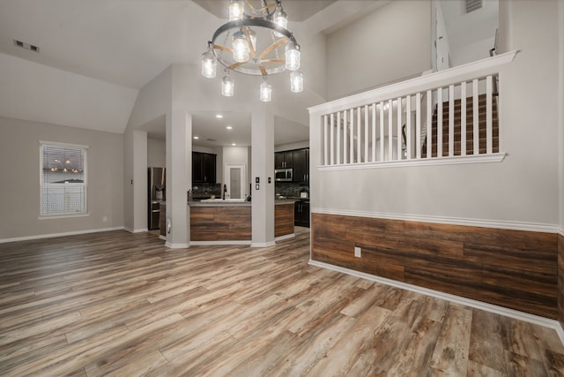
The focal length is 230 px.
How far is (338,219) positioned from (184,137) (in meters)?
3.25

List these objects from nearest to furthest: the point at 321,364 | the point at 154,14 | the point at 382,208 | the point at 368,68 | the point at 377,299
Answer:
the point at 321,364
the point at 377,299
the point at 382,208
the point at 154,14
the point at 368,68

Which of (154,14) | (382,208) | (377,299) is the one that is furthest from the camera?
(154,14)

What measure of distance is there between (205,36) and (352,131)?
3.01m

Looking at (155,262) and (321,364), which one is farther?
(155,262)

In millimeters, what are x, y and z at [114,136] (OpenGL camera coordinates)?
(-4660, 1443, -6336)

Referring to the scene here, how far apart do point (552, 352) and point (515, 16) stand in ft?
9.03

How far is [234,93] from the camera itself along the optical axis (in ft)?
14.5

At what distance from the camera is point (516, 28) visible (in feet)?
6.75

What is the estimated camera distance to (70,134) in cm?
568

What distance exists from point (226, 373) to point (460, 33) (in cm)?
880

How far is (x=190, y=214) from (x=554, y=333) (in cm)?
488

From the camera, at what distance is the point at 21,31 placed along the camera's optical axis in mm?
3615

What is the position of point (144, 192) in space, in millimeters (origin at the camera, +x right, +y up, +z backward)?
(-3686, -94, -6102)

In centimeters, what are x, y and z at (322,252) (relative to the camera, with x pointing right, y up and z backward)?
(61, -95, -338)

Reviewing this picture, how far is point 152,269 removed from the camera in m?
3.22

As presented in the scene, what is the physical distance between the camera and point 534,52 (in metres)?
2.00

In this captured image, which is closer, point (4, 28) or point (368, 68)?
point (4, 28)

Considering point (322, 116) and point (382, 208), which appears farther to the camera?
point (322, 116)

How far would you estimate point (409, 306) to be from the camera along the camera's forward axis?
222cm

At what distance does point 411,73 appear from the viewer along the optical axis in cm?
522

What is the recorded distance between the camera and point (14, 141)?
497 centimetres

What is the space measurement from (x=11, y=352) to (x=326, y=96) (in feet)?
22.9
